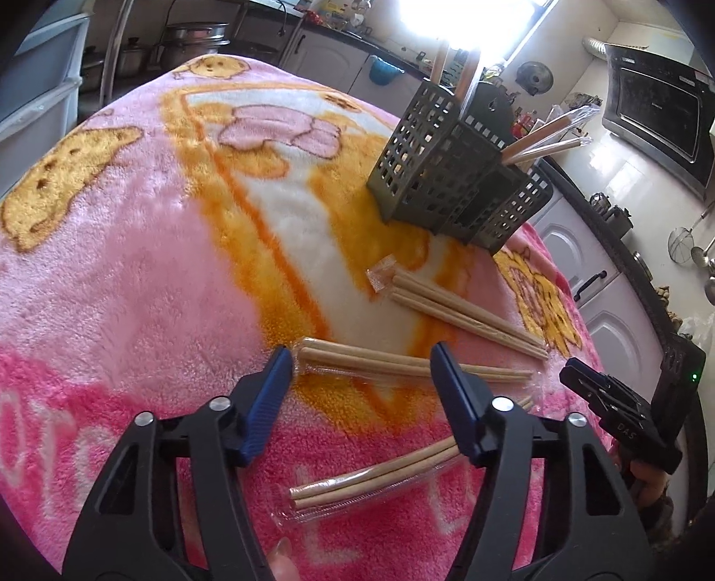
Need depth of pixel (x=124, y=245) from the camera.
Around 10.6 cm
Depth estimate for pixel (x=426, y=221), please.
Around 24.8 cm
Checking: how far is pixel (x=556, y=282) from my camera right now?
Around 41.0 cm
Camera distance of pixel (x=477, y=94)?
Around 20.7 cm
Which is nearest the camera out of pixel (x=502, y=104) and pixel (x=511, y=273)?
Pixel (x=502, y=104)
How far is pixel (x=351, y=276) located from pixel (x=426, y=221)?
Around 11.7 cm
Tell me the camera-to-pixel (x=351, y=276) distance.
Around 17.1 cm
